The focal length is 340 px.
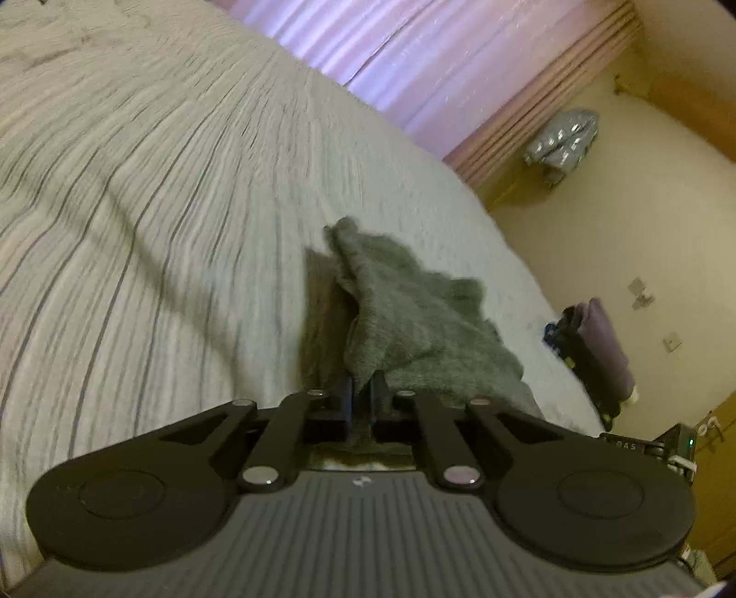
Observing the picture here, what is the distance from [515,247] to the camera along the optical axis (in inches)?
86.92

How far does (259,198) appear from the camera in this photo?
280 mm

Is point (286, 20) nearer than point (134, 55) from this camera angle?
No

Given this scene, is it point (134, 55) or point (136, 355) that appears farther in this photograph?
point (134, 55)

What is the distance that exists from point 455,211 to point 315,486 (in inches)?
38.89

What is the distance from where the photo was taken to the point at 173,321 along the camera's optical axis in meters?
0.148

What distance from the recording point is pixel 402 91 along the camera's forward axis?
173.4 centimetres

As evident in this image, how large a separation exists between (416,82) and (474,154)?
603 mm

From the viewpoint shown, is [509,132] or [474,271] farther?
[509,132]

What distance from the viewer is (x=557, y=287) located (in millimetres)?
1907

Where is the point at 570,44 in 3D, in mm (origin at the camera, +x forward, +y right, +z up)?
(1483, 1399, 1709)

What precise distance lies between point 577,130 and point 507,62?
0.660 meters

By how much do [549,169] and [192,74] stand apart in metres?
2.336

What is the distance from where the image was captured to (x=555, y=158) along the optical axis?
1847 mm

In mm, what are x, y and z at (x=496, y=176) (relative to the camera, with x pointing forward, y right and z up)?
(2151, 941, 868)

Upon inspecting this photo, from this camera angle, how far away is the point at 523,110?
1.818 m

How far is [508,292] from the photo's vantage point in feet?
2.597

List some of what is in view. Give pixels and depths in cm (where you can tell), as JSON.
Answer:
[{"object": "striped bed cover", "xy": [152, 207], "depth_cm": 17.1}, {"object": "grey knitted garment", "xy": [405, 318]}, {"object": "dark bag", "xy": [598, 350], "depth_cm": 71.9}]
